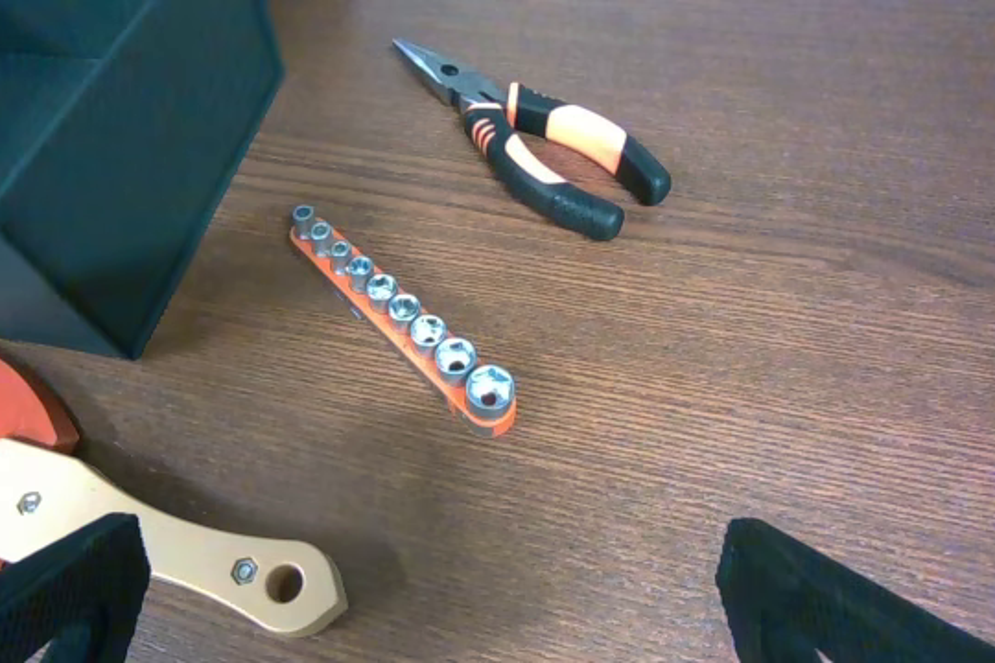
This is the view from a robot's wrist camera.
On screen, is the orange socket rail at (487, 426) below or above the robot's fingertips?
above
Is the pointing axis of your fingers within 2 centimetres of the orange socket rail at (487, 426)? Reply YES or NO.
NO
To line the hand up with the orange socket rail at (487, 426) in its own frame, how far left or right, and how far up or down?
right 18 millimetres, down 41 millimetres
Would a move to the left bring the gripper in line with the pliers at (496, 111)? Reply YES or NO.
NO
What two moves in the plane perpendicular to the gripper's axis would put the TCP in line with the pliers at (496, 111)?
right 28 millimetres, up 49 millimetres
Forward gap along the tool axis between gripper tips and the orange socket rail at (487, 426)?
96 millimetres
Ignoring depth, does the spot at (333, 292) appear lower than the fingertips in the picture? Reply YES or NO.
NO
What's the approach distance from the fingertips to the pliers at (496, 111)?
215 millimetres
